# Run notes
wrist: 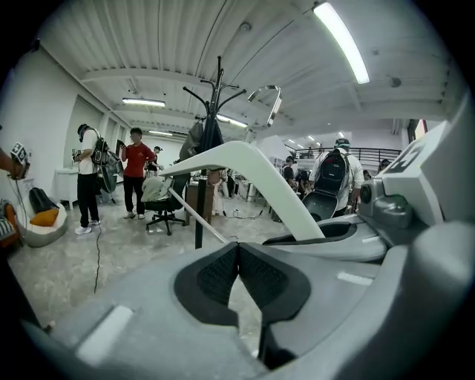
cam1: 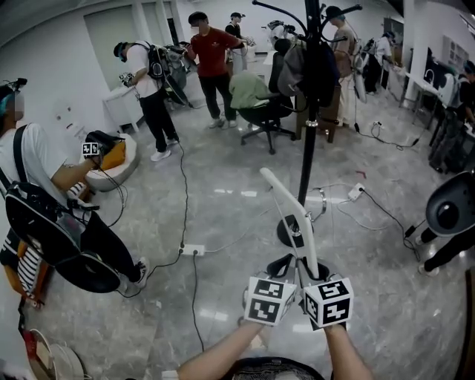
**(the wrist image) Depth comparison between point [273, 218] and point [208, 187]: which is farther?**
point [273, 218]

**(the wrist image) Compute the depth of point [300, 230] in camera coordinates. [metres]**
0.1

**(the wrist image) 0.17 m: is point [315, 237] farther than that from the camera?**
No

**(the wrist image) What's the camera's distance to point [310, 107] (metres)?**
2.1

